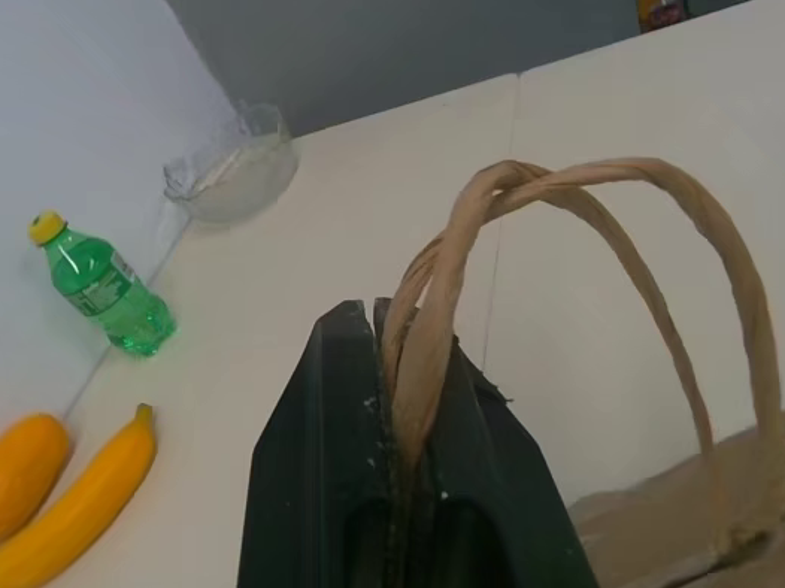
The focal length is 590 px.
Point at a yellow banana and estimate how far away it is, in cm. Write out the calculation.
Position in the image: (66, 511)
Edge pixels: (58, 499), (97, 539)
Size in pixels = sqrt((97 - 58)**2 + (539 - 499)**2) = 56 px
Physical size ~ 3.9 cm
Depth = focal length * physical size / size in pixels = 590 * 3.9 / 56 = 41.1 cm
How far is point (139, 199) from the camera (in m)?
0.67
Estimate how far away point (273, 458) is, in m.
0.06
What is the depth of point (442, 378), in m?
0.07
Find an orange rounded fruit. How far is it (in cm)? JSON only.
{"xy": [5, 481], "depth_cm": 44.9}
